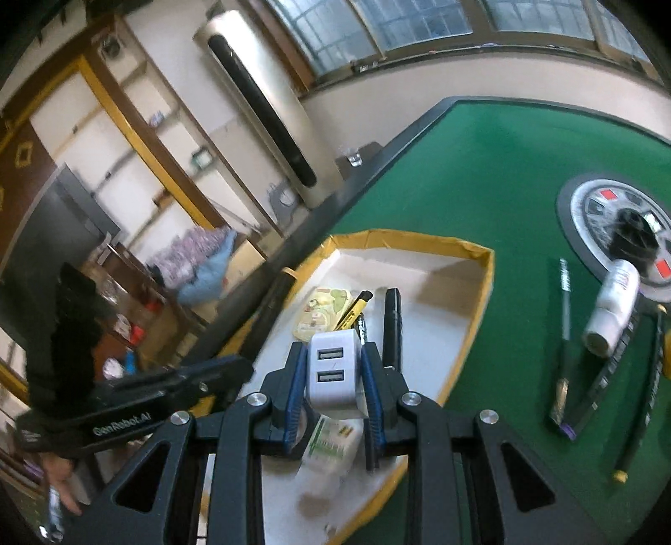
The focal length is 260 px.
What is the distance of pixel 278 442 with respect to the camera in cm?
6.5

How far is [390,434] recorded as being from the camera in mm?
67

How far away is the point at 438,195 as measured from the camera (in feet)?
1.017

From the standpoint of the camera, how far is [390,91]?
116.5cm

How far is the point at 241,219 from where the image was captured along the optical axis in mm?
1847

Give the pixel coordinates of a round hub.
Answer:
[617, 235]

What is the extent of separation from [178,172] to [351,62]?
134.1 cm

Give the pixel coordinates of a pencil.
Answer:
[651,395]

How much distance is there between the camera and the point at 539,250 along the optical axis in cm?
19.3

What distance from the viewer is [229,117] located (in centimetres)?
152.7

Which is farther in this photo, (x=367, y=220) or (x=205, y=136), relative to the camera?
(x=205, y=136)

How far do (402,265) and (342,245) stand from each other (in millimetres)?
76

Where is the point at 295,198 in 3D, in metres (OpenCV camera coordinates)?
(-0.341, -0.714, 2.155)

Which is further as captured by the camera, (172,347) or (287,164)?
(287,164)

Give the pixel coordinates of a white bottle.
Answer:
[615, 310]

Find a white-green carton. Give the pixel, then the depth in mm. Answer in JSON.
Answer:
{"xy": [331, 445], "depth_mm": 142}

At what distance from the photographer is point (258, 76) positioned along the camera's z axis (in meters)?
1.175

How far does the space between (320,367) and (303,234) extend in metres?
0.306

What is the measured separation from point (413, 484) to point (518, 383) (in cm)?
15.0

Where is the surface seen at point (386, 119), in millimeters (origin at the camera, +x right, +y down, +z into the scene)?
(322, -992, 1335)

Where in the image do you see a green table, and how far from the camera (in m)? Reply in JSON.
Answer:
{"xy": [482, 176], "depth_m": 0.293}

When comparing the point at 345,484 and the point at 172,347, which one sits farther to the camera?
the point at 172,347

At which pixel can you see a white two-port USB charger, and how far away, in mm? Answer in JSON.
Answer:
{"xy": [334, 373], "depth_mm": 103}
